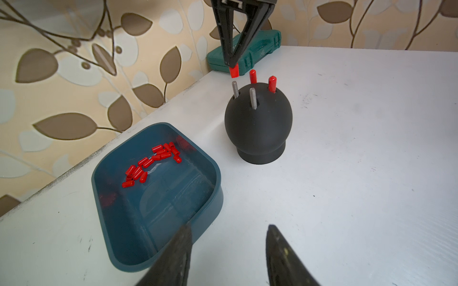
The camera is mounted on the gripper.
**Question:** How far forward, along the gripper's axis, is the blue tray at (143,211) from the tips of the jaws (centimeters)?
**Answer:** 14.4 cm

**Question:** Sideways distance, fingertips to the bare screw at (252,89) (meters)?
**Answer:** 0.033 m right

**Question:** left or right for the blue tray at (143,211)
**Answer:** Left

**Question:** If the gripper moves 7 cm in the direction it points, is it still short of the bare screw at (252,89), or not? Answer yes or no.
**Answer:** Yes

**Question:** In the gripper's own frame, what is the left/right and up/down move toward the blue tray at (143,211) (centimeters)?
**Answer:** 15.5 cm left and 14.9 cm down

